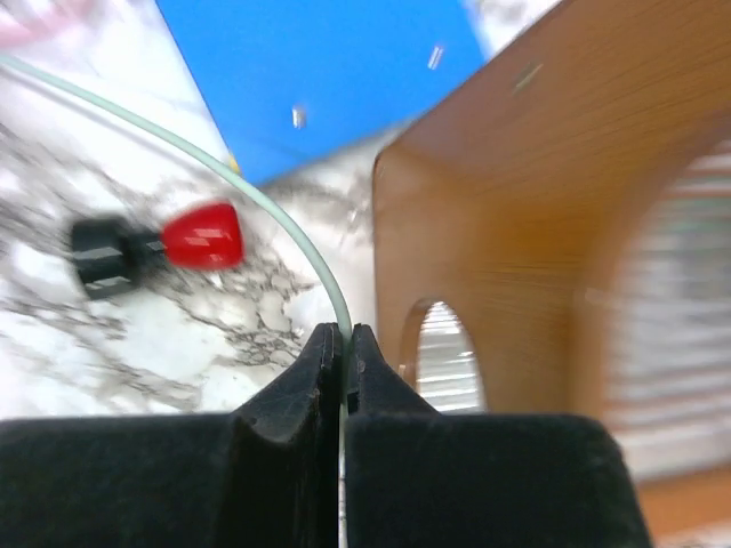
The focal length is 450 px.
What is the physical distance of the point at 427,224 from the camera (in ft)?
0.622

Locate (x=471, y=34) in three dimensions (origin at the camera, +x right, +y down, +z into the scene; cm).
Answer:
(6.0, -14.2, 26.0)

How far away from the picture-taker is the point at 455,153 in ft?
0.528

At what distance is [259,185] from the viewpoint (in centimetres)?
25.3

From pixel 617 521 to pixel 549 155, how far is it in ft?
0.322

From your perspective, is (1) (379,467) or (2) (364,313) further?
(2) (364,313)

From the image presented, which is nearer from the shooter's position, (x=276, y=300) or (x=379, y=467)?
(x=379, y=467)

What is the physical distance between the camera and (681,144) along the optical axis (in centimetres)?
7.4

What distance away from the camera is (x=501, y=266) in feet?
0.443

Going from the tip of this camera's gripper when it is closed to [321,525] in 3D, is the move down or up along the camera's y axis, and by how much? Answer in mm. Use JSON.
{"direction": "down", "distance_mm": 19}

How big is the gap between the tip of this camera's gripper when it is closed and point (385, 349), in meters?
0.112

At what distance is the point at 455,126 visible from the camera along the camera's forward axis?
0.524 feet

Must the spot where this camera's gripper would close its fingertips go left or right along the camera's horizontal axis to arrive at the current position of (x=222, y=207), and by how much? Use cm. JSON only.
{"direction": "left", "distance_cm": 6.8}

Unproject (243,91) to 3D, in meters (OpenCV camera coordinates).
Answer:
(-0.065, -0.096, 0.230)

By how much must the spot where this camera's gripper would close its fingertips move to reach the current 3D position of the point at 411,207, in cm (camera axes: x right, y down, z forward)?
(2.6, -5.2, 5.8)

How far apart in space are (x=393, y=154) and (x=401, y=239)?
4.4cm

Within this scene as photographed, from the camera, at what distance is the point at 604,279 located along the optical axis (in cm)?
9.8

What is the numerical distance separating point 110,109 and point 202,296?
107 mm

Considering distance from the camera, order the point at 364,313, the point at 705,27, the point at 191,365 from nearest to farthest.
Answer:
the point at 705,27, the point at 191,365, the point at 364,313

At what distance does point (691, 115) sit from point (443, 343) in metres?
0.224

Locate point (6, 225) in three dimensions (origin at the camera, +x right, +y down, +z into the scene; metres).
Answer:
(-0.183, -0.026, 0.223)

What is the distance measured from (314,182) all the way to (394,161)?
5.7cm

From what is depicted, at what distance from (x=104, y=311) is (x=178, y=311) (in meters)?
0.037

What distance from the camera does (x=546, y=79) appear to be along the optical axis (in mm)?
110

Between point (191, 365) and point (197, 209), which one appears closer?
point (197, 209)

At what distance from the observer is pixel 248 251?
254 millimetres

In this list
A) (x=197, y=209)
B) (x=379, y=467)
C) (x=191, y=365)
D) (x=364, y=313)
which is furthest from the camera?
(x=364, y=313)
